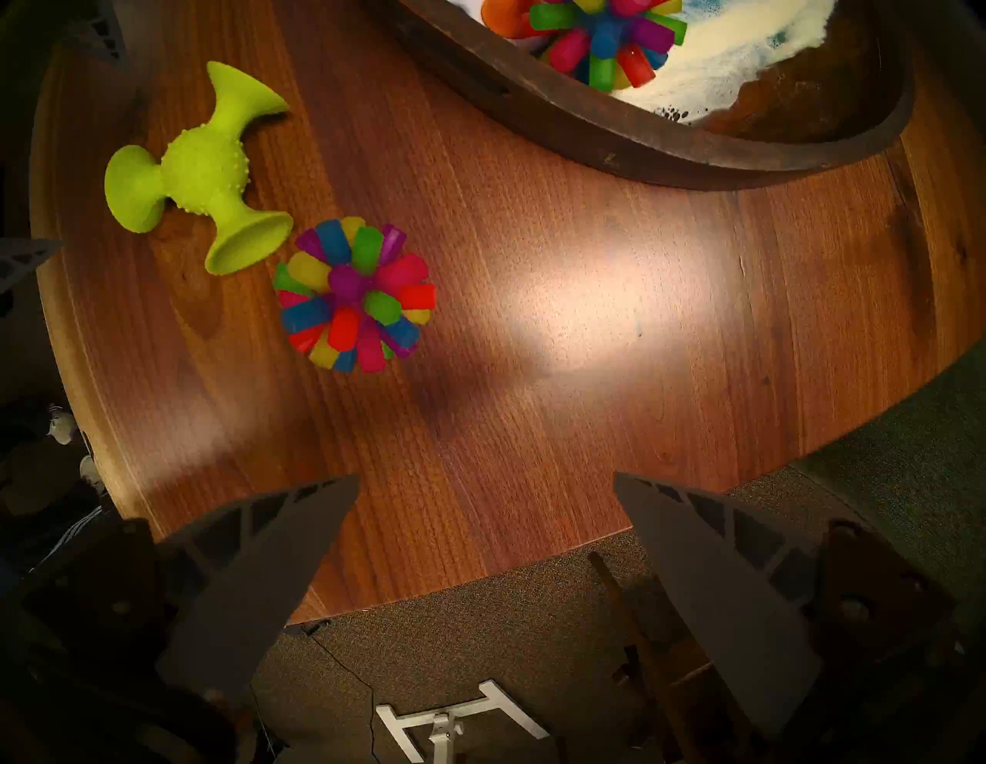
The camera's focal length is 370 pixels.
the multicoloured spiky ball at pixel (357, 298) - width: 0.064 metres
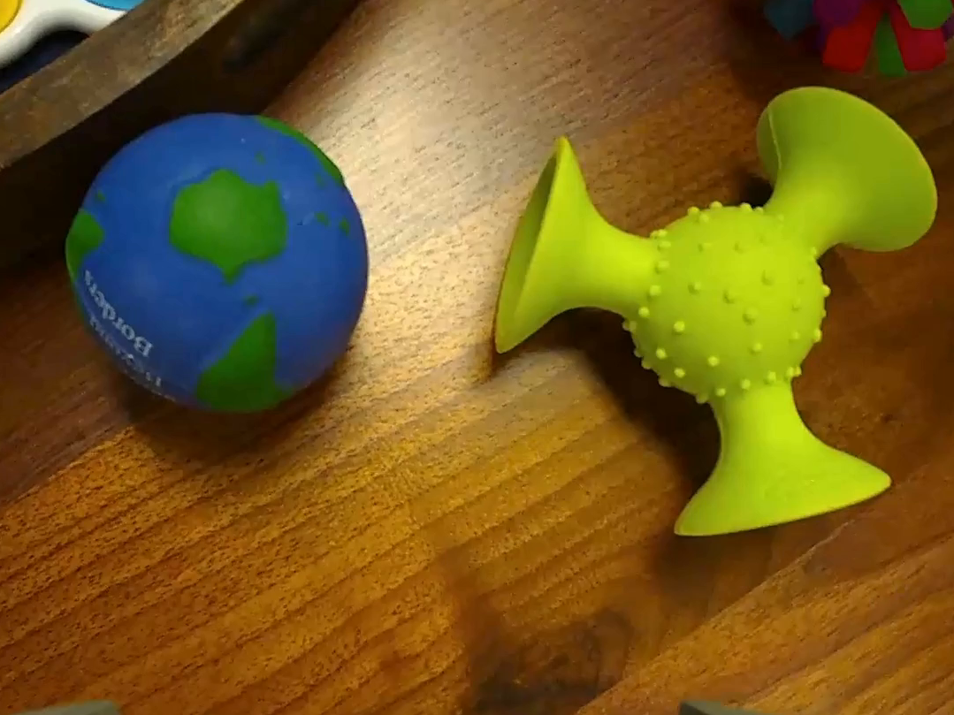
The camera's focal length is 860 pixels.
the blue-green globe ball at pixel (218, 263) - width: 0.060 metres
